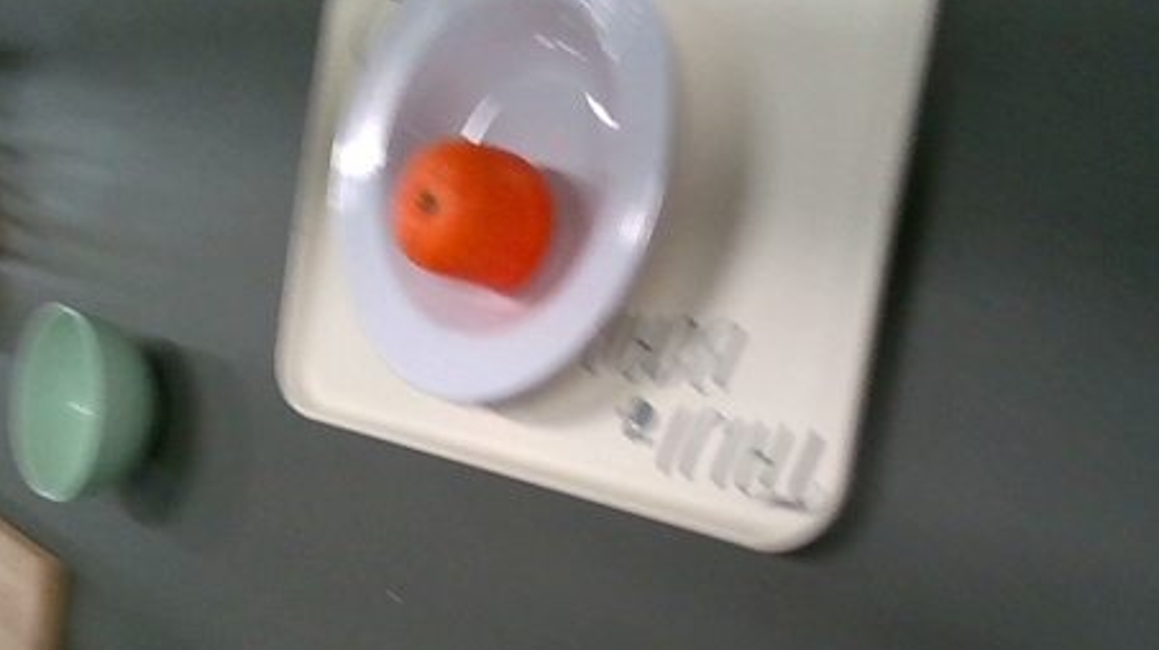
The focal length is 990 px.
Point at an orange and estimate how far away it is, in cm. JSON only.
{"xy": [474, 203], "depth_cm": 42.7}
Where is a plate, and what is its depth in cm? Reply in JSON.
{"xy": [530, 49], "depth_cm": 48.7}
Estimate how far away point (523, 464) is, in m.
0.48
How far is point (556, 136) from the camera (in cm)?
47.7
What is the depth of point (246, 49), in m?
0.65
